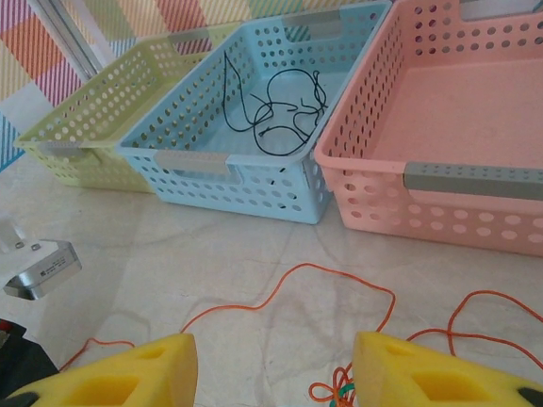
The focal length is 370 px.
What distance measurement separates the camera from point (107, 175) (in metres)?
0.44

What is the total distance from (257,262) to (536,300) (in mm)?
199

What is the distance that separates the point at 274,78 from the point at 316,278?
358 mm

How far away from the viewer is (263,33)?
1.700ft

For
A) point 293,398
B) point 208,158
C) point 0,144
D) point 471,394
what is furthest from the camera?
point 0,144

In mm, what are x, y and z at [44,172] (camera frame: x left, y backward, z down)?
(355, -574, -48)

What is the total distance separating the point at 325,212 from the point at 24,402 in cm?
28.9

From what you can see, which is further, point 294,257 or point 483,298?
point 294,257

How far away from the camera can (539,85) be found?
368mm

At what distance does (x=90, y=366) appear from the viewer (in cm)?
7.2

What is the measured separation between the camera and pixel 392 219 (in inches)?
10.88

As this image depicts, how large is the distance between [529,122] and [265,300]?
0.932 feet

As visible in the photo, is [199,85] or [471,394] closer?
[471,394]

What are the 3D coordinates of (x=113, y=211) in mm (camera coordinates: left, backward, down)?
(188, -439, 10)

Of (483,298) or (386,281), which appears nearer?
(483,298)

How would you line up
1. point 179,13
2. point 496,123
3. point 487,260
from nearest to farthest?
1. point 487,260
2. point 496,123
3. point 179,13

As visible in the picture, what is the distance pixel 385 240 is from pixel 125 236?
0.884 feet

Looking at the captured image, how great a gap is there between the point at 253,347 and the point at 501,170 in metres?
0.19

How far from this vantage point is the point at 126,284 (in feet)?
1.13

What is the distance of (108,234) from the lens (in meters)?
0.41

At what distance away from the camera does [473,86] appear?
39.8 centimetres

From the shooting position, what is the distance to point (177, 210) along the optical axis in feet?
1.32

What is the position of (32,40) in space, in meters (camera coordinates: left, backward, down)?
(0.459, -0.707, -0.312)
